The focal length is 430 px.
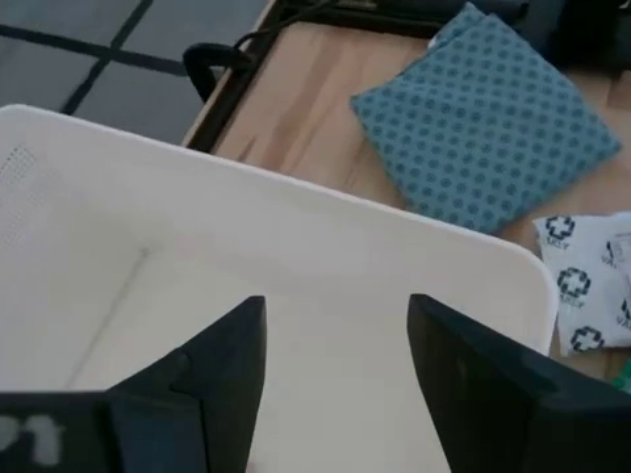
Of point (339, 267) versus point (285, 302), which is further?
point (285, 302)

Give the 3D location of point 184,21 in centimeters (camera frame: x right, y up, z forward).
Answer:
(-60.9, 99.9, 195.9)

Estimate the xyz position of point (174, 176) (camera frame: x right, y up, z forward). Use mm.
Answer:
(-93, 39, 277)

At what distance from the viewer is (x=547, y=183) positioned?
1.314 ft

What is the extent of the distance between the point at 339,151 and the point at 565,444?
0.455 metres

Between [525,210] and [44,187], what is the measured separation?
0.424 m

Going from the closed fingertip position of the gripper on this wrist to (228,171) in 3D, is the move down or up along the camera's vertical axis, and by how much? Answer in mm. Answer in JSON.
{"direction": "up", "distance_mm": 57}

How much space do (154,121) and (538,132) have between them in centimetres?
162.2

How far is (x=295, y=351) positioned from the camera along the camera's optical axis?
0.401 metres

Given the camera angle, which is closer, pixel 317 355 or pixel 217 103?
pixel 317 355

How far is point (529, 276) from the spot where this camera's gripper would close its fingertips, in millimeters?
118

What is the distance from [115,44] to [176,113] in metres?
0.623

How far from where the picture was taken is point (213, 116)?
0.543 meters

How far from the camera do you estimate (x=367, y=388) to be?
1.239ft

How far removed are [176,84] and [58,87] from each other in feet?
2.019

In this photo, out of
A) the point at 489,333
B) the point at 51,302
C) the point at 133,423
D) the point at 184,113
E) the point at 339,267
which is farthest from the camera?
the point at 184,113

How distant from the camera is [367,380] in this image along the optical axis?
0.380 metres

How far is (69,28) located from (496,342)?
261.6 cm

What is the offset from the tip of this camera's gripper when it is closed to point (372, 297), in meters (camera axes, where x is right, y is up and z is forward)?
(0.038, -0.028, 0.227)

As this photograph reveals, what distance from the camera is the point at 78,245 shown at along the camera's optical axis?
38.2cm

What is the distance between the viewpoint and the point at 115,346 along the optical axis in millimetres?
429

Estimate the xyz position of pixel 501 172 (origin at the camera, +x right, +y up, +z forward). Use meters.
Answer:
(0.175, 0.060, 0.406)

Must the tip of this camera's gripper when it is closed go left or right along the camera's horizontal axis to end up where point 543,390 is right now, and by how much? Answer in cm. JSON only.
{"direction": "right", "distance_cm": 2.6}

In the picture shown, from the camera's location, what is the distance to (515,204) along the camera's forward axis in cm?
40.1

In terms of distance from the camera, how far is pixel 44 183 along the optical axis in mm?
336

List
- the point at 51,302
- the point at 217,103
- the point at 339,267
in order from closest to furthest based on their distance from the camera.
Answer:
the point at 339,267 → the point at 51,302 → the point at 217,103
